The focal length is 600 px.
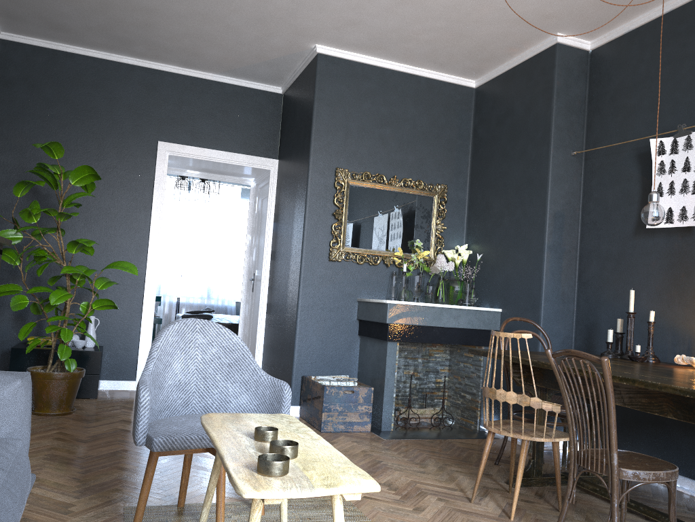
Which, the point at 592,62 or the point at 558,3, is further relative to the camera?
the point at 592,62

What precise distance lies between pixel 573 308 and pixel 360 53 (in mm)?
2667

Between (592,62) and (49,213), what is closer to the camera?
(49,213)

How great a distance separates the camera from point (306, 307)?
191 inches

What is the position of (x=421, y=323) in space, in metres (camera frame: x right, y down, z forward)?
(0.56, 0.40, 4.54)

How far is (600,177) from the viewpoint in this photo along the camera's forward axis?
431 cm

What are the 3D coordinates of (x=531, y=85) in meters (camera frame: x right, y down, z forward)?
(1.43, -1.44, 4.67)

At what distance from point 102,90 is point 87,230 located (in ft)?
4.16

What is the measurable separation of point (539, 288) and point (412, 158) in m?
1.63

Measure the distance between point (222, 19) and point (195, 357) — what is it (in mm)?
3019

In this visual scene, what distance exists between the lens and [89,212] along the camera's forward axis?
5.35 metres

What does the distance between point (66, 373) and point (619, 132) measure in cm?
417

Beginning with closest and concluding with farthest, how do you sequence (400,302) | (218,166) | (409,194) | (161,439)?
(161,439) < (400,302) < (409,194) < (218,166)

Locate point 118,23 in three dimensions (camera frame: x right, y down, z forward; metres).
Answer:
(-1.82, -1.96, 4.78)

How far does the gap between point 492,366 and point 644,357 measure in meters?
1.55

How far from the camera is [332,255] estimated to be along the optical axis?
16.1 ft

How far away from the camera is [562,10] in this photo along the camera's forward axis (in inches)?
160

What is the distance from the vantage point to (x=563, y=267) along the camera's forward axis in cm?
440

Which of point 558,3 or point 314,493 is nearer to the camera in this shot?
point 314,493

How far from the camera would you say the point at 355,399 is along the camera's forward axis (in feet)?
14.3

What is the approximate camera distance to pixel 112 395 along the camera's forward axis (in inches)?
199

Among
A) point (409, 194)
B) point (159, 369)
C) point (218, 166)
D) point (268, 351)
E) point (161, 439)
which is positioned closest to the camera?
point (161, 439)

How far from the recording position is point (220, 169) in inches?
251
